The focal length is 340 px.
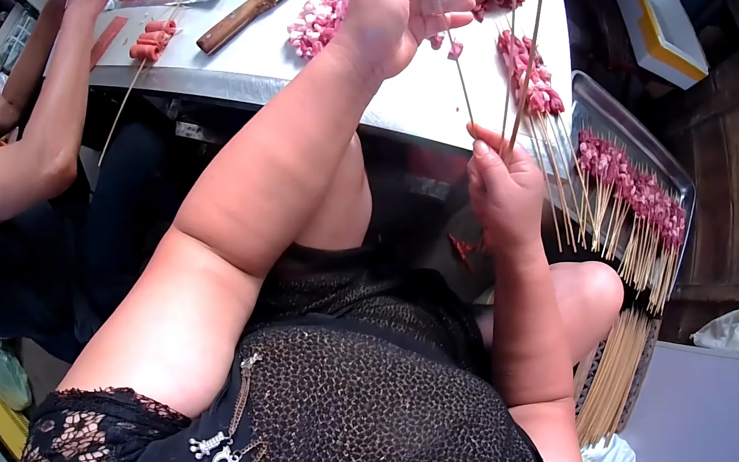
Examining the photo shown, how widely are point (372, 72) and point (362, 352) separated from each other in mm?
217

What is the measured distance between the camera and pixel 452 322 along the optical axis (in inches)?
17.65

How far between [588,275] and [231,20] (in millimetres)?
573

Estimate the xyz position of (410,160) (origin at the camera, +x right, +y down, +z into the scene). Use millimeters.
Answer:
(96, -163, 765)

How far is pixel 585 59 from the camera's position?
0.746 meters

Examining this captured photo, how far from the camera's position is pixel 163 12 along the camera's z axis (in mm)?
372

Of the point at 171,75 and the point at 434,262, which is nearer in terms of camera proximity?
the point at 171,75

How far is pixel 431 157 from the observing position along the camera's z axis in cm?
77.9

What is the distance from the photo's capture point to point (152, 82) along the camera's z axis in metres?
0.363

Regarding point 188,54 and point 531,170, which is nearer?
point 531,170

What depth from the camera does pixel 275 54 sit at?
36.3cm

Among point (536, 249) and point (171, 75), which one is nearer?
point (536, 249)

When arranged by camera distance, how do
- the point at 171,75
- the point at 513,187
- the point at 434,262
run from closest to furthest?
the point at 513,187, the point at 171,75, the point at 434,262

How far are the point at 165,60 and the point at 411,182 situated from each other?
523 millimetres

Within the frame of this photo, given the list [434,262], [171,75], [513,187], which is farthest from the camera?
[434,262]

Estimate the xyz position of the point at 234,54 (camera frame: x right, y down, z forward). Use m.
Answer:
(-0.175, -0.225, 0.364)

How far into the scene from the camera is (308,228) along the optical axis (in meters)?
0.304

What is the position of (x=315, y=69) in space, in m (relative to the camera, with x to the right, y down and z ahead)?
(-0.041, -0.122, 0.231)

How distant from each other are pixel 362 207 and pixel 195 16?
38.2 cm

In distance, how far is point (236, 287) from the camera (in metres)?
0.244

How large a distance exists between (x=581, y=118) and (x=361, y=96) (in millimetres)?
615

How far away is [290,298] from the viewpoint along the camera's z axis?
1.138 ft

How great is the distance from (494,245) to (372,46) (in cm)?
21.1
